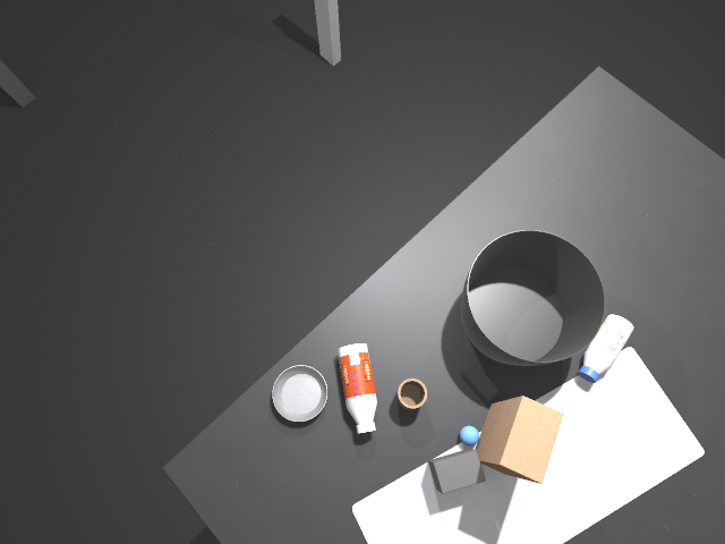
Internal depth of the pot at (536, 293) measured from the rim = 133 mm
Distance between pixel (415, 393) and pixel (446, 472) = 139 mm
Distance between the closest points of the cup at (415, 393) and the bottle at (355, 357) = 34 mm
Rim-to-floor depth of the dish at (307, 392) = 19 mm
